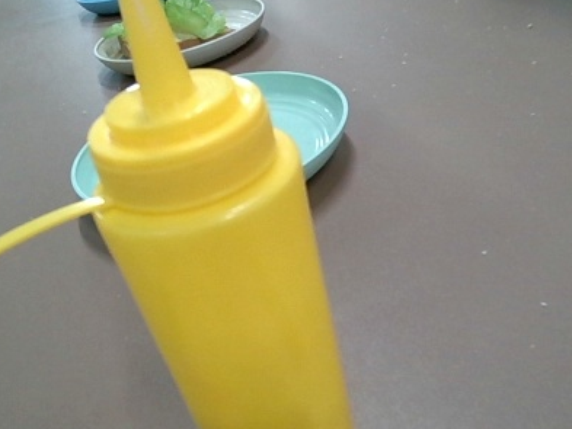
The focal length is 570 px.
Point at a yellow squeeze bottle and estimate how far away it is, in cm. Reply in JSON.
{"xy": [203, 221], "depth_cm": 10.6}
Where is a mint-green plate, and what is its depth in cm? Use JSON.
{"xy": [306, 103], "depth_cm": 43.1}
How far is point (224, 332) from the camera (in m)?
0.122
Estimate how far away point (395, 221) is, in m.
0.317
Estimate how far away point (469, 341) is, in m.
0.242
